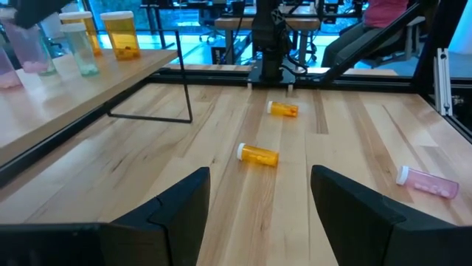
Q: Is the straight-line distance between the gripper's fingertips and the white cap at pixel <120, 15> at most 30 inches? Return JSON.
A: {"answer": true}
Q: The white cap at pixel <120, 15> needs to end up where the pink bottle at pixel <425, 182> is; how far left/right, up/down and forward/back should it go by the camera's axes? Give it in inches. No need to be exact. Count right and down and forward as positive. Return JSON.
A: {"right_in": 16, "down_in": 9, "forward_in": -1}
